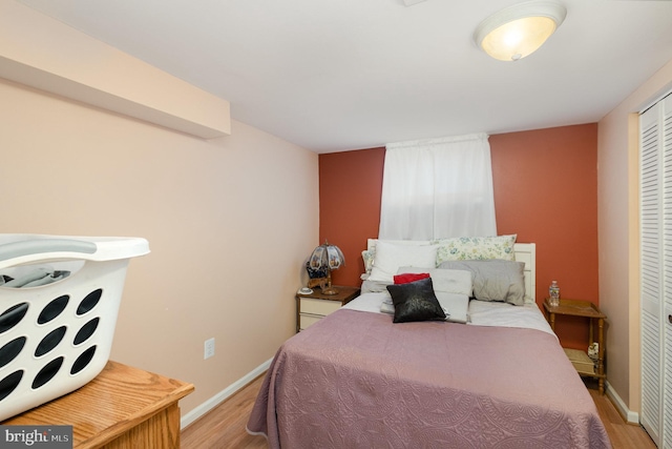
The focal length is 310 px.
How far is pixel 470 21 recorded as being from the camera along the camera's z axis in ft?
4.35

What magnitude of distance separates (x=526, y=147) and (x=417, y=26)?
6.83ft

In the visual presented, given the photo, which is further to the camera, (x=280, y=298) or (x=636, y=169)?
(x=280, y=298)

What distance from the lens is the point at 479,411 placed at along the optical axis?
1.28 m

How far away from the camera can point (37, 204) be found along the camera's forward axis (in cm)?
143

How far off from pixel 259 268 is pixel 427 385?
72.6 inches

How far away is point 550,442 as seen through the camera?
3.86 feet

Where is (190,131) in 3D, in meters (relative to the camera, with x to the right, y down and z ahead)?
(-1.00, -0.63, 2.11)

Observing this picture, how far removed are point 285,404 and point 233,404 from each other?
0.96m

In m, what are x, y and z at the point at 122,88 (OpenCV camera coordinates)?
(-1.07, -0.68, 1.55)

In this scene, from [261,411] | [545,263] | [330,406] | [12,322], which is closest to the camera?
[12,322]

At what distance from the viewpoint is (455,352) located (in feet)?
5.28

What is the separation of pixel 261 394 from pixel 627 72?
2846 millimetres

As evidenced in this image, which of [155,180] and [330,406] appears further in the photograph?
[155,180]

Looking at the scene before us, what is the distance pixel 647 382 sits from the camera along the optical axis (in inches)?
78.2

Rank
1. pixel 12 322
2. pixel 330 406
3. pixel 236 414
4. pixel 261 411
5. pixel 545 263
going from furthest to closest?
pixel 545 263 > pixel 236 414 > pixel 261 411 > pixel 330 406 > pixel 12 322

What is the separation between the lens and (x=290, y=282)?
3.24 meters

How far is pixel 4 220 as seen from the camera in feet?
4.38

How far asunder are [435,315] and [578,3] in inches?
68.2

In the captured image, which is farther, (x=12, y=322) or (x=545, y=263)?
(x=545, y=263)

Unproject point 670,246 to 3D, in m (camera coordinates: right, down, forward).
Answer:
(1.93, 0.13, 1.78)

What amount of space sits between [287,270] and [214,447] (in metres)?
1.58

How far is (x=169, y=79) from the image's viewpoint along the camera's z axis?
5.84 ft
